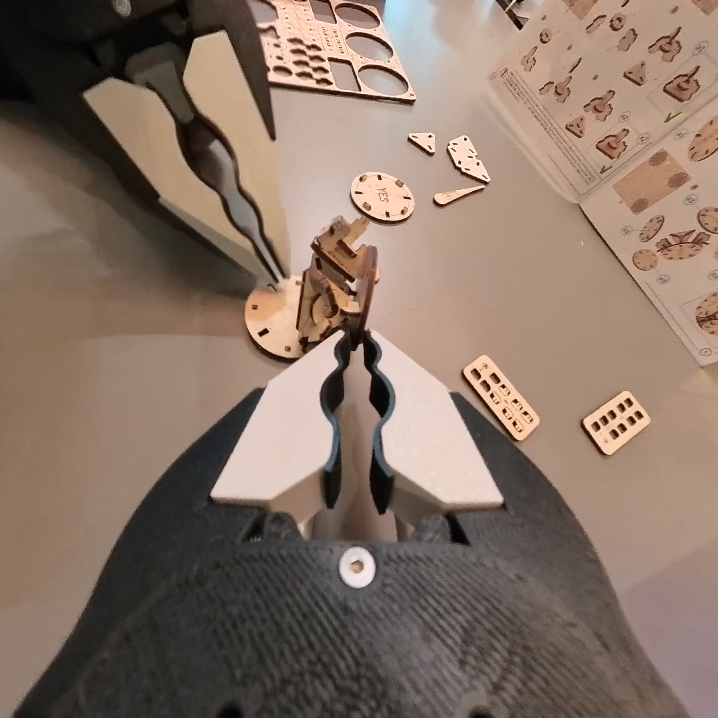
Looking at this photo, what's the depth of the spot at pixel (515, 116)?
321 mm
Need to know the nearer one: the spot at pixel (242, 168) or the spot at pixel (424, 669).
the spot at pixel (424, 669)
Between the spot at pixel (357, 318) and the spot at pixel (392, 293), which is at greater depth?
the spot at pixel (392, 293)
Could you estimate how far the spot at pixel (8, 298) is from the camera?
153 mm
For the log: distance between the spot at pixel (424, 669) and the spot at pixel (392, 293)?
189 mm
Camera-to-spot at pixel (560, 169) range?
301 mm
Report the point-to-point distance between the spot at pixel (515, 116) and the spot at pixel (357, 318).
348 mm
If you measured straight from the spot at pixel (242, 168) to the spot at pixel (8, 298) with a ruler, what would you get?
137 mm
